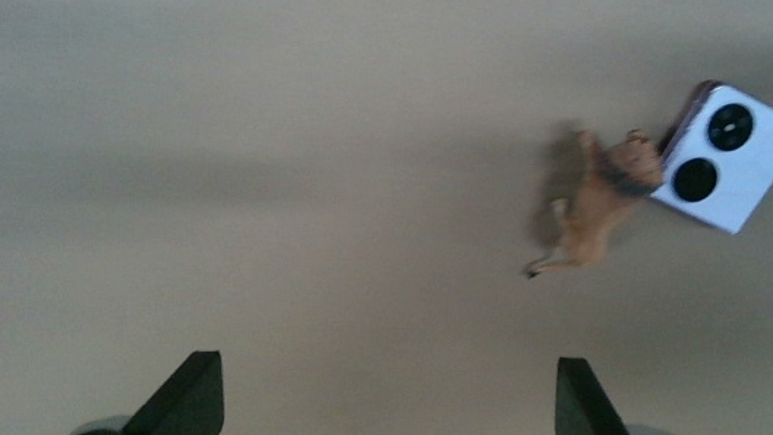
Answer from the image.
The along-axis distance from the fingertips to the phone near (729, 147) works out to 8.1 in.
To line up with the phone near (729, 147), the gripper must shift right.
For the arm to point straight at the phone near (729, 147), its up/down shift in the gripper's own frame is 2.5 in up.
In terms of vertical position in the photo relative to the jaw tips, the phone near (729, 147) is further up.
